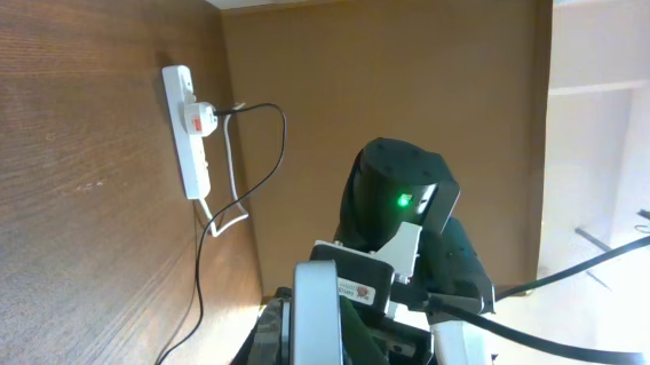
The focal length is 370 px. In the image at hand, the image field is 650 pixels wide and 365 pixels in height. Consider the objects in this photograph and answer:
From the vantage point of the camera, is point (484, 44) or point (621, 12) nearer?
point (484, 44)

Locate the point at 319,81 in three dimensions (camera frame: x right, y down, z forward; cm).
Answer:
(-1.4, -25.0, 92.6)

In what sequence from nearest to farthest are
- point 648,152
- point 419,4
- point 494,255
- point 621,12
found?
point 419,4 → point 494,255 → point 621,12 → point 648,152

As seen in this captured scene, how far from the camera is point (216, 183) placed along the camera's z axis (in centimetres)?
73.4

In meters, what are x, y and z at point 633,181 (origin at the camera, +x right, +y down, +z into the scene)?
(2.094, -0.007, 2.565)

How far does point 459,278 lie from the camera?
29.0cm

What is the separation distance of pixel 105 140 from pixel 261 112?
59.0 centimetres

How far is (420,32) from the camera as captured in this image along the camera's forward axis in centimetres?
89.6

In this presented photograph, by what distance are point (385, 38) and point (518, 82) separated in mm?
352

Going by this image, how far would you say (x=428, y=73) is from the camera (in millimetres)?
921

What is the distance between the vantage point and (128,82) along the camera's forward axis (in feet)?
1.40

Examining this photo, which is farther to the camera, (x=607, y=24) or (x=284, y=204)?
(x=607, y=24)

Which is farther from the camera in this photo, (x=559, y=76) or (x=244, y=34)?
(x=559, y=76)

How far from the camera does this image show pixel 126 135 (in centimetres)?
41.6

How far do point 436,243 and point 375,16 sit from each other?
743mm

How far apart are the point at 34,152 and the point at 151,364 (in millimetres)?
279

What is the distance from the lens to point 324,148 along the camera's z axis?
0.97 m

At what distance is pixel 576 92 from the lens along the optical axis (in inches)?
87.40

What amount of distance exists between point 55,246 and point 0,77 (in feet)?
0.44

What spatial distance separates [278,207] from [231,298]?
30.9cm

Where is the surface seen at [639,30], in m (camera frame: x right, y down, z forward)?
(1.653, -0.801, 1.993)

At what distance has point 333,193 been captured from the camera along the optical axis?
3.297 feet

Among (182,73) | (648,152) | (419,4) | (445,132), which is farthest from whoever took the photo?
(648,152)
